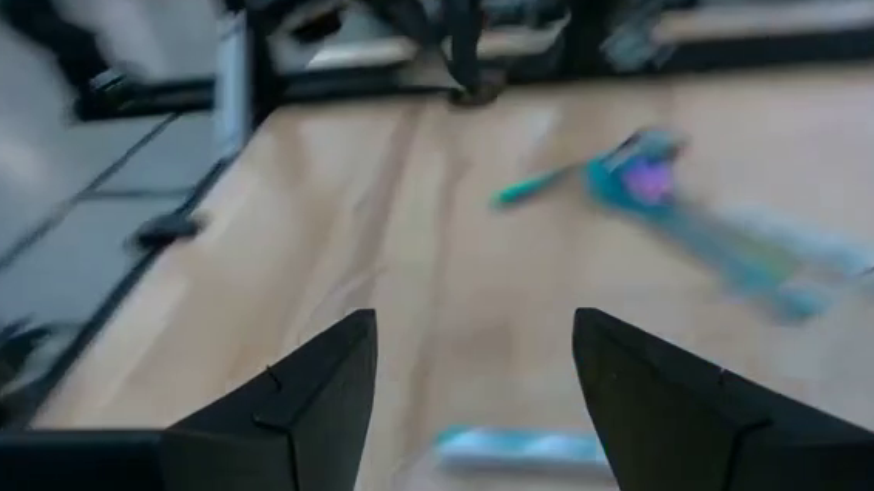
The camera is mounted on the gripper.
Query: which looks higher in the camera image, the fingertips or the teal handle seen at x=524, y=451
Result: In the camera image, the fingertips appear higher than the teal handle seen at x=524, y=451.
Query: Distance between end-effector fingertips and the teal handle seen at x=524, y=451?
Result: It measures 5.7 in.
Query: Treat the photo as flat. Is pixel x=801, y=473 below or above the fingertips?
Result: Pixel x=801, y=473 appears below the fingertips in the photo.
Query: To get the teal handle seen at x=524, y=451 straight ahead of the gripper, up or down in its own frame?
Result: Shift down.
